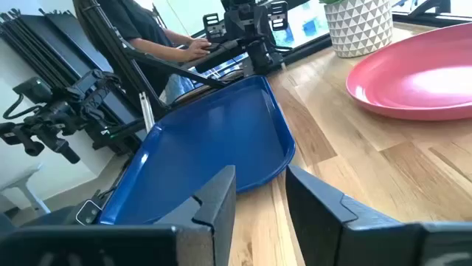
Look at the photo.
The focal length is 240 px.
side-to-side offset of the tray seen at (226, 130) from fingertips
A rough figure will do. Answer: That's 4 centimetres left.
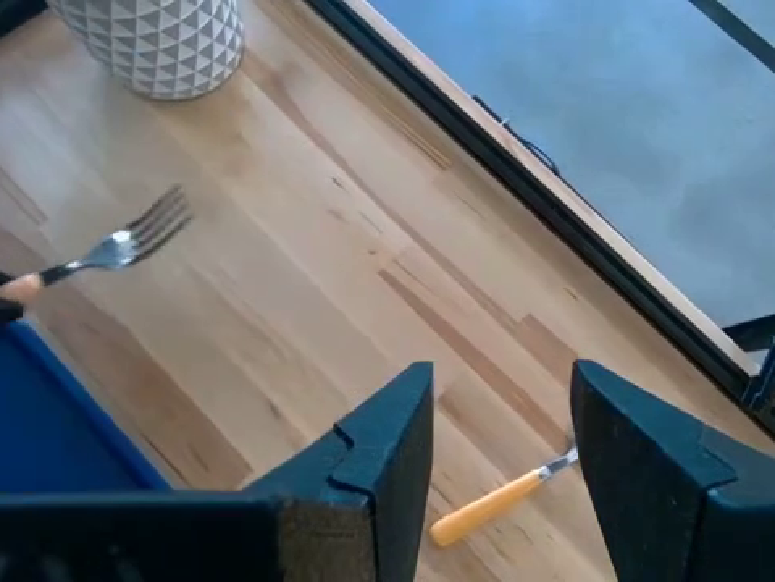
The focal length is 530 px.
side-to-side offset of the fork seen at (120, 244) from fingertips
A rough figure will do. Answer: That's 20 centimetres left.
